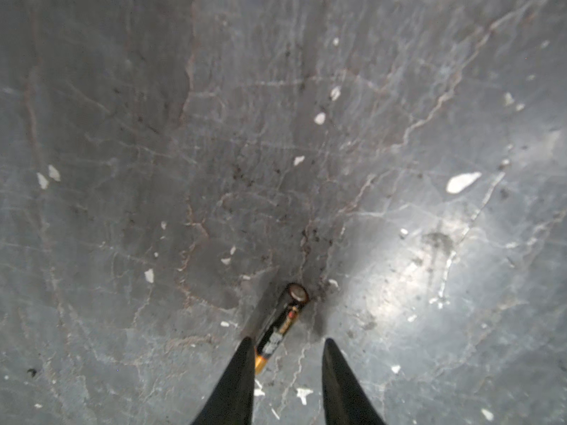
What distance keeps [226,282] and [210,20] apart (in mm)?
85

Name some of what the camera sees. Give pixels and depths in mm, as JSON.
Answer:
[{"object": "black-and-gold battery", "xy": [283, 320], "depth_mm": 90}]

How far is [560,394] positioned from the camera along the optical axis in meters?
0.091

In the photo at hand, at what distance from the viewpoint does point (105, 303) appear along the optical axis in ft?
0.383

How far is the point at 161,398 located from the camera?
0.137 metres

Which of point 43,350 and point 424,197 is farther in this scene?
point 43,350

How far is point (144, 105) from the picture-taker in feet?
0.262

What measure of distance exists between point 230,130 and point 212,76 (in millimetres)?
16

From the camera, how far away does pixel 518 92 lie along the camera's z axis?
62mm

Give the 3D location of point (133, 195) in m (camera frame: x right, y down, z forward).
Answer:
(-0.057, -0.006, 0.093)

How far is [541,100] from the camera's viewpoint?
6.1cm

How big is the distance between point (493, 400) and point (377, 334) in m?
0.057

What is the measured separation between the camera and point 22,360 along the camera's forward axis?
14.7 cm

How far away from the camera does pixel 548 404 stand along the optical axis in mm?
94

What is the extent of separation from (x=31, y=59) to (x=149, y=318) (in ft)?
0.339

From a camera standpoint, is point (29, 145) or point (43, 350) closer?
point (29, 145)

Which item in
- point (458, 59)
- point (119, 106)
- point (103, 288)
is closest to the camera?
point (458, 59)

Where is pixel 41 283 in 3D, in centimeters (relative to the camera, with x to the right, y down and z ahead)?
(-11.9, 3.3, 11.9)
